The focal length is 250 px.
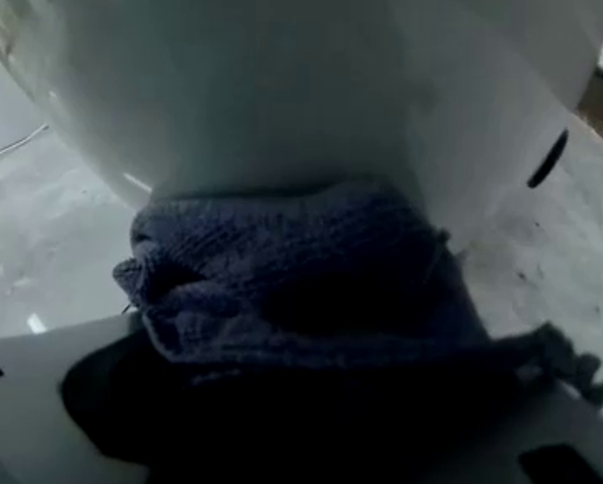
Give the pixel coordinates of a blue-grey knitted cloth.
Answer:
(295, 275)

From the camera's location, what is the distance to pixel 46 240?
6.52 inches

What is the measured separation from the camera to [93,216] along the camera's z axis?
18.9 centimetres

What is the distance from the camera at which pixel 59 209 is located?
0.627 feet

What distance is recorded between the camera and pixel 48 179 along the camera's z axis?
0.227m

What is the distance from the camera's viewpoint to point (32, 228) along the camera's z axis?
0.565ft
